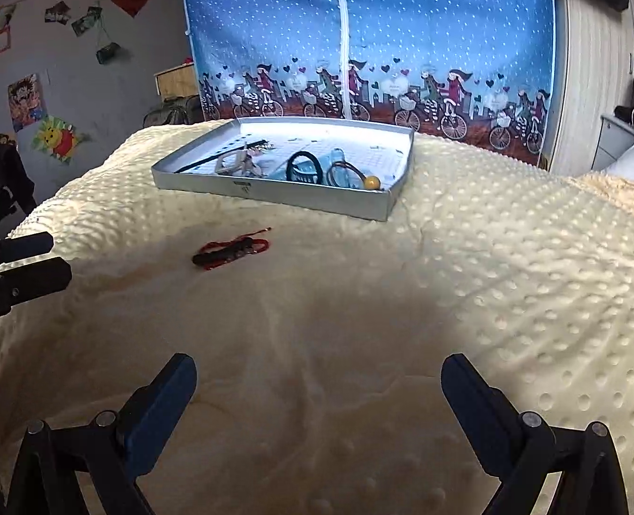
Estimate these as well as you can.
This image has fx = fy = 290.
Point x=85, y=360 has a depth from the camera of 13.2 centimeters.
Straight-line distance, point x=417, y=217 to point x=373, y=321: 15.8 centimeters.
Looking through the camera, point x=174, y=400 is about 7.9 centimeters away.
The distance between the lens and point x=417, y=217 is 29.3 centimeters.
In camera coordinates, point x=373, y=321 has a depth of 17.9 centimeters.
